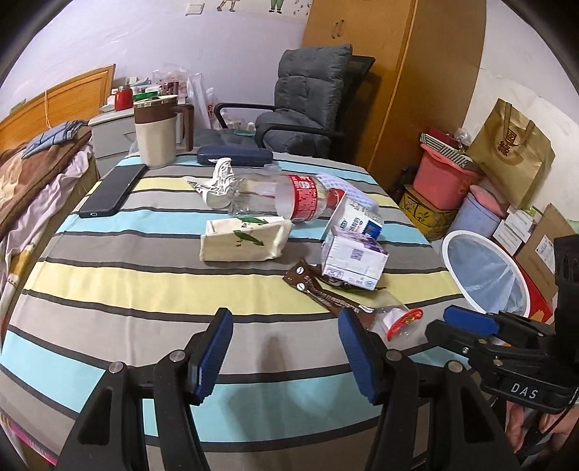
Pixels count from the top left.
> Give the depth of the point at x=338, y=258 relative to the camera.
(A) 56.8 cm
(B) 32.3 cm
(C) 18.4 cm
C
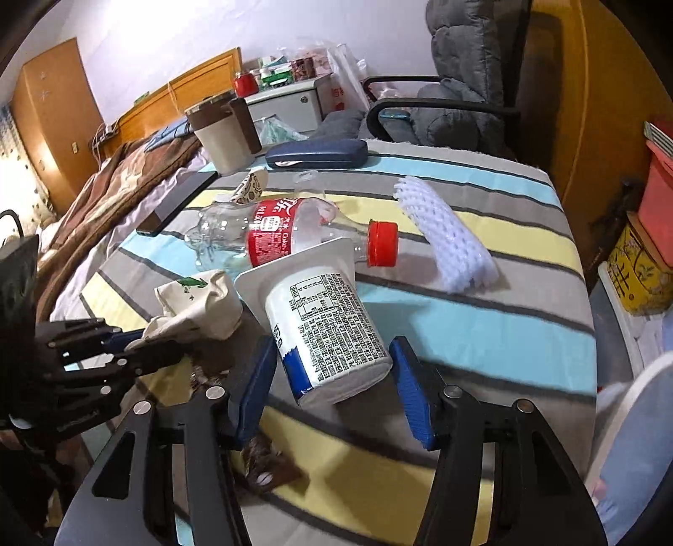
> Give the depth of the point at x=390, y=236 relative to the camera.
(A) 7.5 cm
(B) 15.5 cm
B
